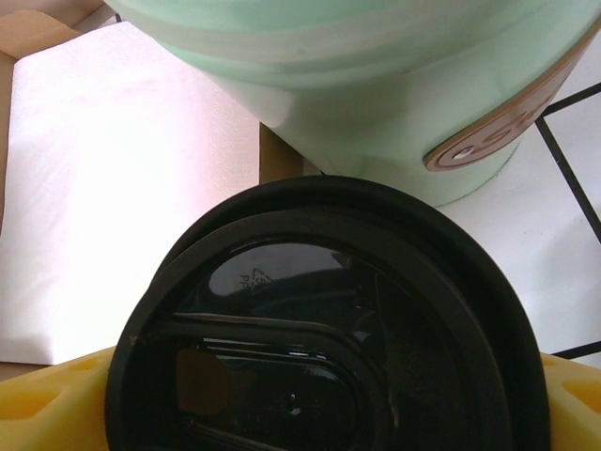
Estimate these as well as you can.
Q: Report the point-to-point distance between pixel 57,101 and pixel 251,54.
A: 41.7 cm
B: 23.7 cm
A: B: 23.7 cm
Q: Report the point-to-point distance between pixel 190,369 and pixel 373,255.
A: 18.0 cm
B: 8.8 cm
C: 4.3 cm
A: C: 4.3 cm
Q: Report the point-to-point distance between pixel 87,187 and pixel 498,208.
A: 39.7 cm
B: 22.2 cm
A: B: 22.2 cm
Q: What's the camera depth reading for pixel 373,255?
A: 6.2 cm
B: 3.7 cm
A: A: 6.2 cm
Q: Between pixel 87,187 and pixel 498,208, which is further from where the shot was taken?
A: pixel 87,187
B: pixel 498,208
A: A: pixel 87,187
